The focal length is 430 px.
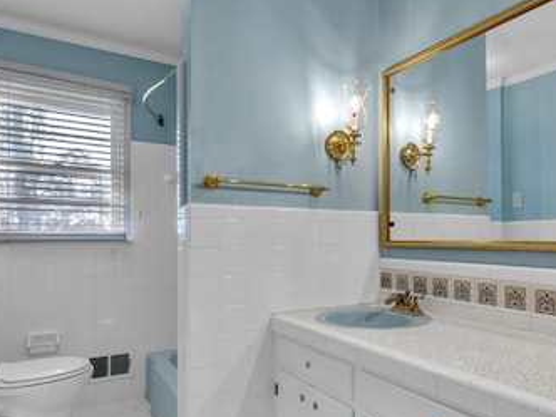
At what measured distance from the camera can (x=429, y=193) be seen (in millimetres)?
1826

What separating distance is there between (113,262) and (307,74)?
6.42ft

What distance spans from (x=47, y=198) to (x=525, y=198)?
277 centimetres

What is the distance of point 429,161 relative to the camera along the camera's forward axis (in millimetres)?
1842

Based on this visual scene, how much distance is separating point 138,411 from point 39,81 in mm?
2184

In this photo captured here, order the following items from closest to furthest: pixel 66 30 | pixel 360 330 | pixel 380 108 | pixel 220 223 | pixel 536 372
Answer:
pixel 536 372
pixel 360 330
pixel 220 223
pixel 380 108
pixel 66 30

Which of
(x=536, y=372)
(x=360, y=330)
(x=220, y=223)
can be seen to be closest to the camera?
(x=536, y=372)

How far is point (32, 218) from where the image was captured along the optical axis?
294 cm

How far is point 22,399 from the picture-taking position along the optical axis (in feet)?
7.46

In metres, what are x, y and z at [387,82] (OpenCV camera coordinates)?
(0.54, -0.59, 2.05)

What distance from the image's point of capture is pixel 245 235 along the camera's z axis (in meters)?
1.76

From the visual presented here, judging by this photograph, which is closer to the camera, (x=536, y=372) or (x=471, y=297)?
(x=536, y=372)

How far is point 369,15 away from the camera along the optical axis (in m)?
2.13

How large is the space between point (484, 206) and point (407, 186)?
44cm

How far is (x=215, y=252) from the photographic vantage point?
1.71 metres

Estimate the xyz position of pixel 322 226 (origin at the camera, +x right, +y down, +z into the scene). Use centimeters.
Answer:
(21, 9, 191)

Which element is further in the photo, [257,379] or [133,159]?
[133,159]

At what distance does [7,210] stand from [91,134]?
678mm

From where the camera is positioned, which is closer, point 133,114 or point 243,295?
point 243,295

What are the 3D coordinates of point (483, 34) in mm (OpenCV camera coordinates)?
(776, -651, 1572)

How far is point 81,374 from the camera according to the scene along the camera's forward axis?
2373mm

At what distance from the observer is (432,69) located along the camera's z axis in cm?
182

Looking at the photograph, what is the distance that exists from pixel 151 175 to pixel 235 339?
1.84 meters
